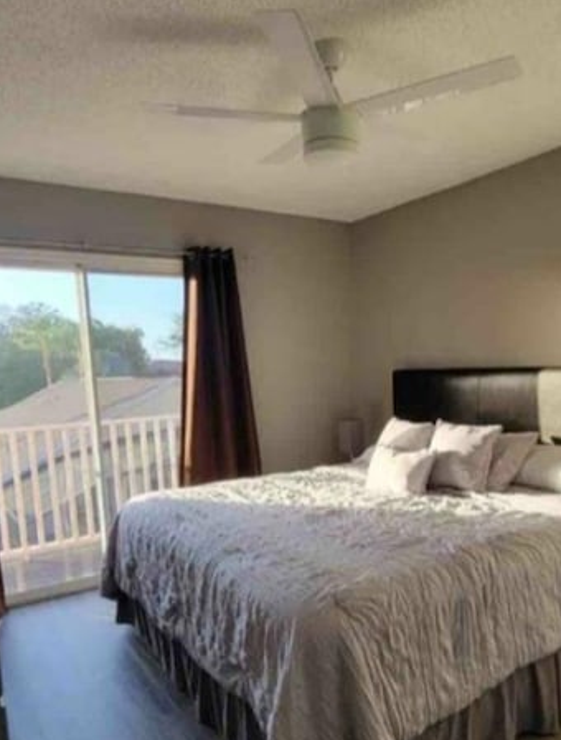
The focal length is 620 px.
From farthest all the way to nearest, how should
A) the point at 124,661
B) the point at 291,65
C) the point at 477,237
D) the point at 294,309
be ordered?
the point at 294,309
the point at 477,237
the point at 124,661
the point at 291,65

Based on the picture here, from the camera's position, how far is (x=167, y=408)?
4708 millimetres

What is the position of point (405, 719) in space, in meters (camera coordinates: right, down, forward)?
(0.38, 1.06, 1.74)

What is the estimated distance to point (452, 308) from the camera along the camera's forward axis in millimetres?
4267

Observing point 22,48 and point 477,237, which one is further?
point 477,237

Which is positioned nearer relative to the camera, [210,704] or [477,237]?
[210,704]

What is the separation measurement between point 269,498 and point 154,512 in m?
0.57

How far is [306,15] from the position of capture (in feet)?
7.11

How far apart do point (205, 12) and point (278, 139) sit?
116 centimetres

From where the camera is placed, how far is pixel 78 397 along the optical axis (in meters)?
4.35

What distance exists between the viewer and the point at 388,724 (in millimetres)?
1697

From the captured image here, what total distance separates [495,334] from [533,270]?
0.47m

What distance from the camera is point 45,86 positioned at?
266 cm

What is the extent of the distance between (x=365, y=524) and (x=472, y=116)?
198 centimetres

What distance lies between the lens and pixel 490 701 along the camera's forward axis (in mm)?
2035

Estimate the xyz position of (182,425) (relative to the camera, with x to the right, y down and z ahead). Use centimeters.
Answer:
(-66, 40, 429)

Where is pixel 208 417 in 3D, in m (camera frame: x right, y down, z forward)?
(-0.48, 0.35, 4.34)

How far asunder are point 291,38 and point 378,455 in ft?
7.33

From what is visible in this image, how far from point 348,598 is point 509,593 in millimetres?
659

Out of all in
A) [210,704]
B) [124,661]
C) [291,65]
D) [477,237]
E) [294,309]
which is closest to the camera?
[291,65]

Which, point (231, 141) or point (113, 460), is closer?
point (231, 141)

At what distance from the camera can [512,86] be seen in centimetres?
272

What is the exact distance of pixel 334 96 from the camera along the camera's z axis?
2.23 meters
